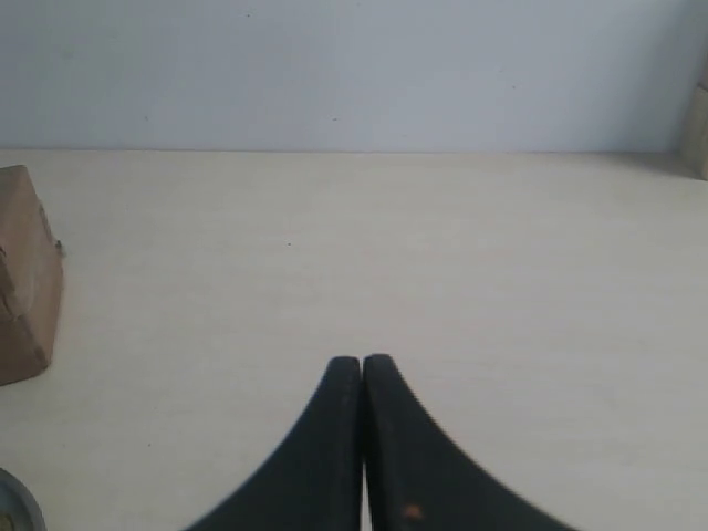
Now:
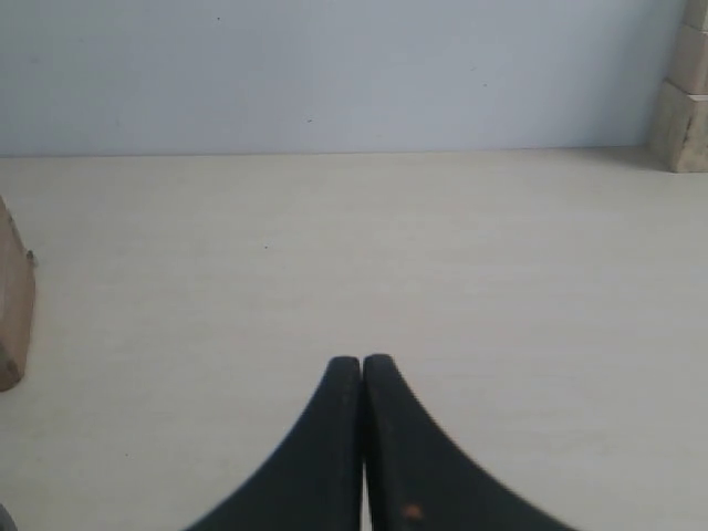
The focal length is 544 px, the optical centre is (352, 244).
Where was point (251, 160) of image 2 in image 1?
[276, 158]
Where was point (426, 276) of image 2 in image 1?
[447, 278]
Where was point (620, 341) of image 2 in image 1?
[644, 350]
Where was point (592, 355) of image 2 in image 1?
[615, 364]
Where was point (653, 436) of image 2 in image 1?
[675, 448]
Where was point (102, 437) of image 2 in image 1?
[123, 426]
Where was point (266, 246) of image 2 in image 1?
[288, 243]
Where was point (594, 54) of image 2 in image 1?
[626, 58]
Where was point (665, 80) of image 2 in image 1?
[698, 85]
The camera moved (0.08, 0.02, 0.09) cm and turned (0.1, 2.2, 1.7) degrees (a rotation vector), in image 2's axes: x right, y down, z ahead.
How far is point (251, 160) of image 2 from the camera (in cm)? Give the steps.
In image 1: (276, 158)
Lens distortion: small
Corrected for the turn = (276, 158) rotated by (-0.1, -2.2, -1.7) degrees = (252, 161)
Disparity in x = 252 - 251 = 1 px, too small to triangulate
Estimated depth: about 68.1 cm
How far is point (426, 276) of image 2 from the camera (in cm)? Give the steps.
In image 1: (447, 278)
Lens distortion: small
Corrected for the turn = (447, 278) rotated by (-0.1, -2.2, -1.7) degrees = (427, 276)
Disparity in x = 427 - 426 = 1 px, too small to triangulate
Estimated depth: about 46.0 cm
